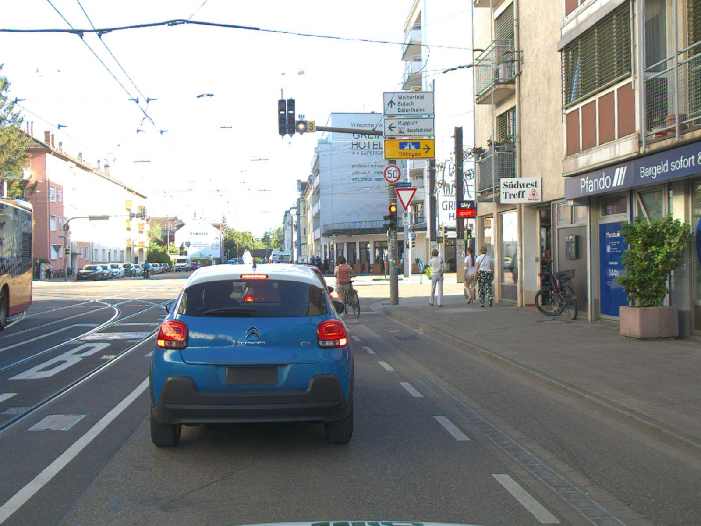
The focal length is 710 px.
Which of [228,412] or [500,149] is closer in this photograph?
[228,412]

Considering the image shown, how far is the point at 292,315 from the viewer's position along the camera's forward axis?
570 centimetres

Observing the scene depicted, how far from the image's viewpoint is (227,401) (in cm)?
540

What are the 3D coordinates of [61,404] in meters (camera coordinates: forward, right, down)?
(7.61, -3.14, 1.47)

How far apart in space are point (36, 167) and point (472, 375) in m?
67.1

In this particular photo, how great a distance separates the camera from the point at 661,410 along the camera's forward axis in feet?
21.9

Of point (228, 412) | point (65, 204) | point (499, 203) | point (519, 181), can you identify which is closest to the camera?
point (228, 412)

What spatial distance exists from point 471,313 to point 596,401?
32.5 ft

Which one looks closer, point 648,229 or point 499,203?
point 648,229

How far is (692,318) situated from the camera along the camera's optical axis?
1167 cm

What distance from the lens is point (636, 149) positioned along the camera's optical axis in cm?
1200

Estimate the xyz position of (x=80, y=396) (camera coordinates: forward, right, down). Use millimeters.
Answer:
(7991, -3082, 1448)

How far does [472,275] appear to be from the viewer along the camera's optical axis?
2161cm

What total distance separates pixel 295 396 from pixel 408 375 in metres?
4.49

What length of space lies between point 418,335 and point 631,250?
4.62 m

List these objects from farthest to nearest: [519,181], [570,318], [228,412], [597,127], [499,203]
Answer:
1. [499,203]
2. [519,181]
3. [570,318]
4. [597,127]
5. [228,412]

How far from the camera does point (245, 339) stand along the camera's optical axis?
5523 mm

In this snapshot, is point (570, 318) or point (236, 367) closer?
point (236, 367)

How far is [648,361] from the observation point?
30.2ft

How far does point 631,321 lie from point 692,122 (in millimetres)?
3229

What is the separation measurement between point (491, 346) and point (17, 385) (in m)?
7.01

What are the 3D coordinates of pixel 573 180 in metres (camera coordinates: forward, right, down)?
(14.84, 4.63, -1.64)

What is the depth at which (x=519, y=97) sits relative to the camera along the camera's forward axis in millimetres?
19115
